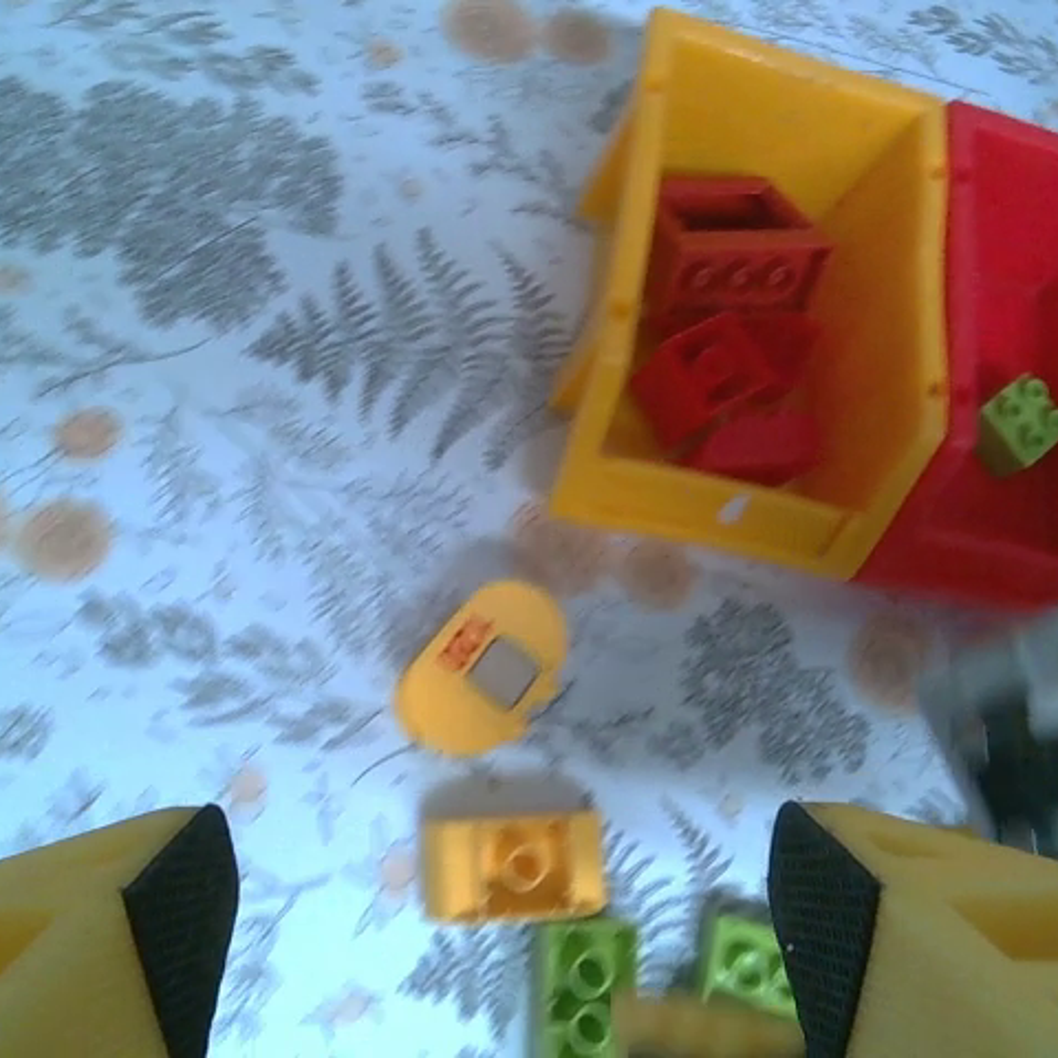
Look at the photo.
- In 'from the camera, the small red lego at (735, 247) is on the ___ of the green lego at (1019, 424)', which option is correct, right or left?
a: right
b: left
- b
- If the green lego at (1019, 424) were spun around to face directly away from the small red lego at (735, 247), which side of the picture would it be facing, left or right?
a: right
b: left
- a
